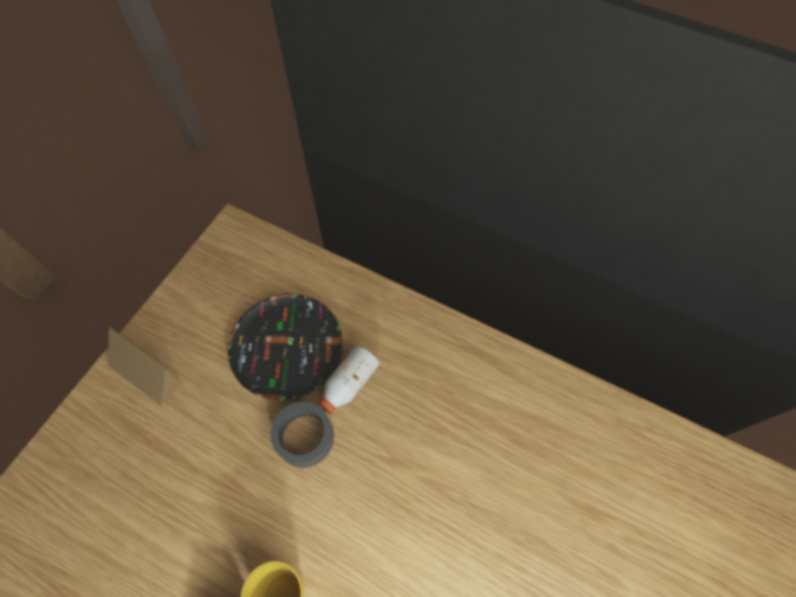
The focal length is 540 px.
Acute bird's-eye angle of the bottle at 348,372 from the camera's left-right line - 54°
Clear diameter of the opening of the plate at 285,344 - 21 cm
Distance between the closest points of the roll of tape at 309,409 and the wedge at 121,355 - 20 cm
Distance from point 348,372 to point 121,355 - 40 cm
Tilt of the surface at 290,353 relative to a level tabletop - 0°
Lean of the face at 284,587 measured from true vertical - 90°
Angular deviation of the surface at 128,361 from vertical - 34°
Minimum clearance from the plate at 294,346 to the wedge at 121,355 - 9 cm
